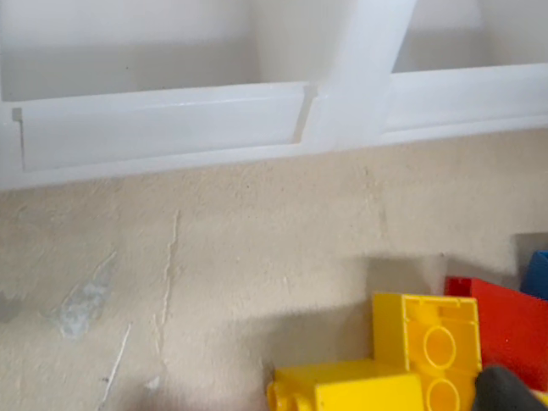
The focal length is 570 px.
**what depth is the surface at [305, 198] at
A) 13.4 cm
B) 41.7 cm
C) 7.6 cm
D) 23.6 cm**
D)

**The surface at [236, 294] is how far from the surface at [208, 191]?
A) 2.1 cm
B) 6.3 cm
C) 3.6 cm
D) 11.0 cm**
C)

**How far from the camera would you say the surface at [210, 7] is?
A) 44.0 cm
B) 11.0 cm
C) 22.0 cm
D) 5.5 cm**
C)

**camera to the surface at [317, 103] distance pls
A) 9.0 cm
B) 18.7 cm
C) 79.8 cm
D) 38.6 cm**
B)

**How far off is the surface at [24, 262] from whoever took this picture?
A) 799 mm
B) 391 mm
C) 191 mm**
C)

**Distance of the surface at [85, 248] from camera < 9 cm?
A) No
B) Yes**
A)

